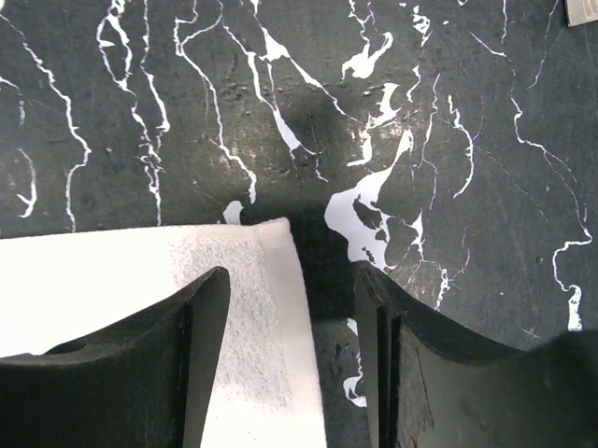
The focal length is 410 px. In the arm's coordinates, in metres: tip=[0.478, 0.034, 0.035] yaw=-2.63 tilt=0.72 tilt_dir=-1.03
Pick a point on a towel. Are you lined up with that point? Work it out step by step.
Towel: pixel (17, 294)
Going straight down, the gripper lands at: (293, 261)
Offset right in the picture ~ -0.118 m
Offset up in the picture ~ -0.015 m
Picture right, in the arm's axes = (cos(yaw), sin(yaw)) = (cos(-2.63), sin(-2.63)) = (-0.872, -0.490)
Picture up, in the arm's axes = (-sin(yaw), cos(yaw)) = (0.490, -0.872)
Move = offset right * picture right + offset up * picture up = -0.118 * (-0.872, -0.490) + (-0.015) * (0.490, -0.872) = (0.096, 0.071) m
Goal = tip + move = (0.478, 0.034) + (0.096, 0.071) = (0.574, 0.105) m
Length of the move = sqrt(0.096**2 + 0.071**2) = 0.119 m
Lined up (within 0.02 m)? 0.119 >= 0.02, so no
